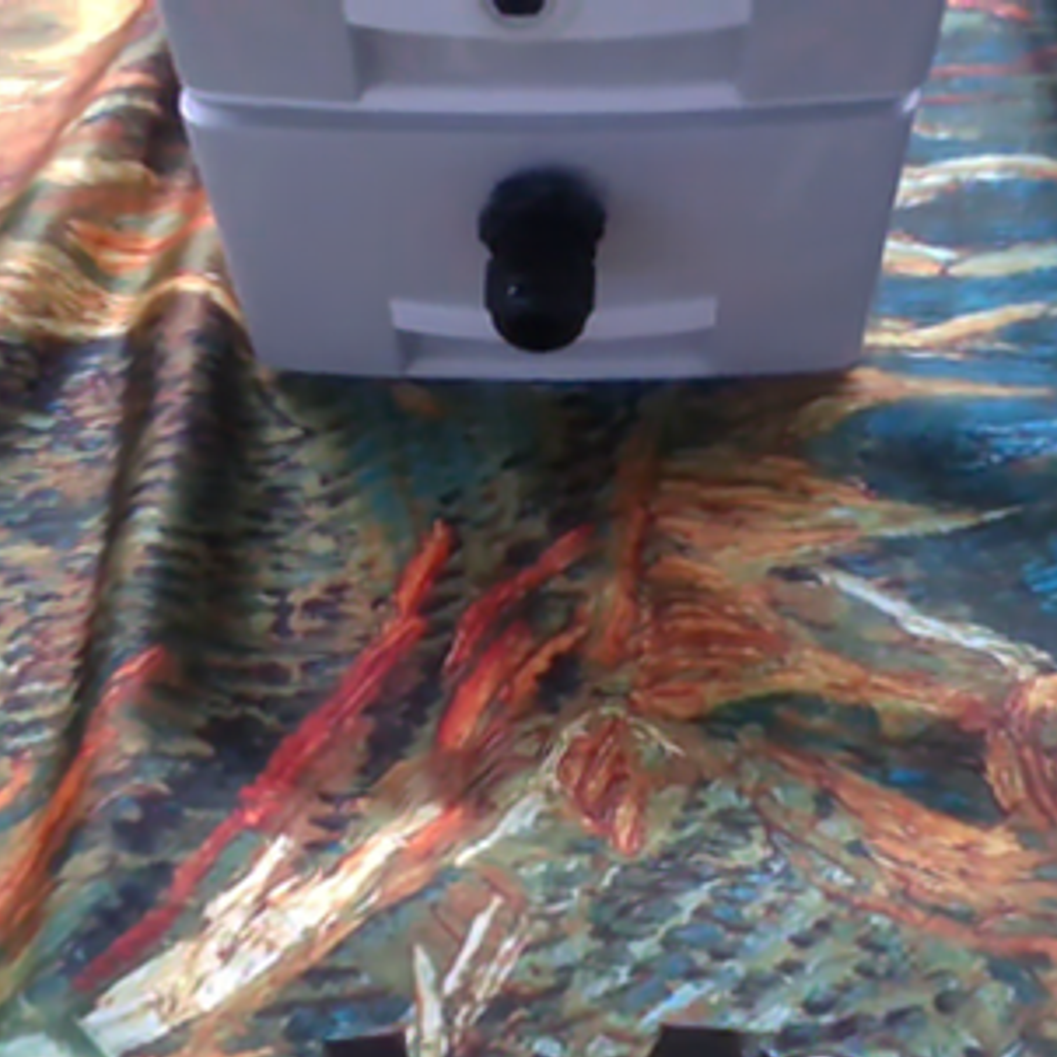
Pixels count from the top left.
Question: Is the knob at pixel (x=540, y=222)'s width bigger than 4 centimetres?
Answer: No

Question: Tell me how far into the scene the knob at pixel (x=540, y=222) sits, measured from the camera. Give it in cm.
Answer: 35.3

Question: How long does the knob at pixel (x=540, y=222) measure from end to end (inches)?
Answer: 1.6

